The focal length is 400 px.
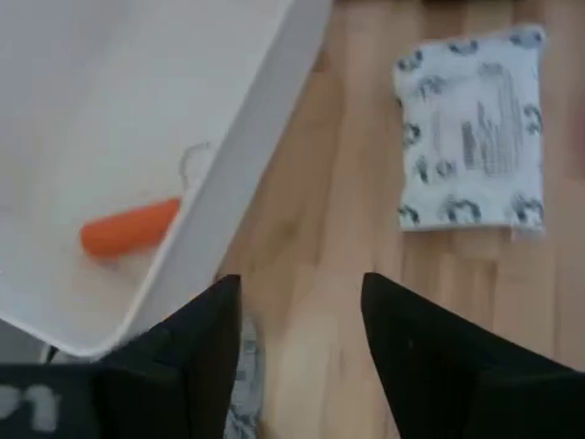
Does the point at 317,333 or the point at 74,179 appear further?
the point at 74,179

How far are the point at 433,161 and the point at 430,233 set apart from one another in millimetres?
67

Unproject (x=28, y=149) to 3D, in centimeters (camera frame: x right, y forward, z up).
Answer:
(-28.0, 40.0, 7.4)

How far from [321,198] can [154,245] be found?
175mm

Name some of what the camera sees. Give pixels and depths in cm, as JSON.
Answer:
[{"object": "orange tube", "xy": [129, 228], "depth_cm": 38.1}, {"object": "thin grey strip", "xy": [182, 166], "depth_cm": 41.3}]

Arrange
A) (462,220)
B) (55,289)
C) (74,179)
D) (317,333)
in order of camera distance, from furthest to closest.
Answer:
1. (74,179)
2. (317,333)
3. (462,220)
4. (55,289)

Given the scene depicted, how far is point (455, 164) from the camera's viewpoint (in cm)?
34.4

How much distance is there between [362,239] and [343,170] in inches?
2.97

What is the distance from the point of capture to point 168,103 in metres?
0.433

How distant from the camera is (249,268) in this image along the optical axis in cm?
40.1

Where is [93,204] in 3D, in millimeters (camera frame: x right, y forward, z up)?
(-214, 410, 16)

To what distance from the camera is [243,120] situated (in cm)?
23.0

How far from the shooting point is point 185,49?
0.448 metres

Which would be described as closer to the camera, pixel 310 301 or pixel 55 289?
pixel 55 289

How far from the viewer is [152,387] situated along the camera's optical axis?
0.150 feet

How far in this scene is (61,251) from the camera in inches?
14.21

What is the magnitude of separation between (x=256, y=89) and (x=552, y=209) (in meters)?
0.289

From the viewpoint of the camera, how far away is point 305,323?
375mm
